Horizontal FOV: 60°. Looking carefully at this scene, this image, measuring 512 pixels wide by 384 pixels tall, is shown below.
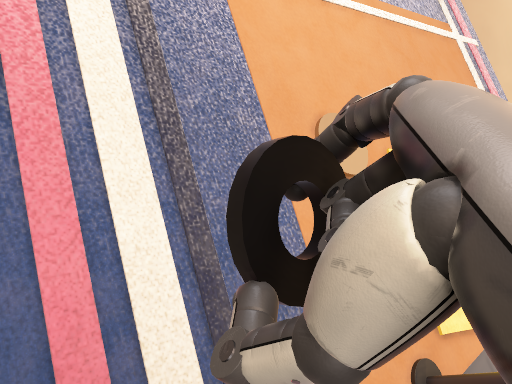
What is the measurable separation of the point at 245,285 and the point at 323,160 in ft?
0.172

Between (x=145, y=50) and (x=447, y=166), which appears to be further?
(x=145, y=50)

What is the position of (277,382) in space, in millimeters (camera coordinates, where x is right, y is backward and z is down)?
(5, -104, 45)

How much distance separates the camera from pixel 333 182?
0.516 ft

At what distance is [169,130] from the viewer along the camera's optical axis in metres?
0.482

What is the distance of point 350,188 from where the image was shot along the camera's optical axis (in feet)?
0.462

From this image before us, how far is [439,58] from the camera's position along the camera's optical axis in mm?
984

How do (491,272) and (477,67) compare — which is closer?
(491,272)

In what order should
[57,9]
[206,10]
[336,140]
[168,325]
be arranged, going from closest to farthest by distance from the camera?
[336,140] < [168,325] < [57,9] < [206,10]

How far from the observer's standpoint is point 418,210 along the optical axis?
0.075 metres

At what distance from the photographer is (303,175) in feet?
0.479

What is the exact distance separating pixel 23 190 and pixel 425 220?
14.71 inches

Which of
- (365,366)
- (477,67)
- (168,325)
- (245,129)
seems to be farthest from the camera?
(477,67)

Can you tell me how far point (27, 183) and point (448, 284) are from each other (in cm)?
37.8

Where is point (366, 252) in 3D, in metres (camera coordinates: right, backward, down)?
(0.019, -0.078, 0.011)

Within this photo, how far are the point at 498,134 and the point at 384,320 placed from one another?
37mm

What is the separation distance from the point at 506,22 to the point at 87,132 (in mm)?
1638

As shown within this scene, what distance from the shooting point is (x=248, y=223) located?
0.421 feet

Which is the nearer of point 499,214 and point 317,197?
point 499,214

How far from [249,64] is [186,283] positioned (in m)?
0.319

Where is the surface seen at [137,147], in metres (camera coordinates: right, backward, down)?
(-0.120, -0.451, -0.045)

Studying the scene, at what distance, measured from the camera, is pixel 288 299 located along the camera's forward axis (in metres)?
0.138

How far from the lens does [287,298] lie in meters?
0.138
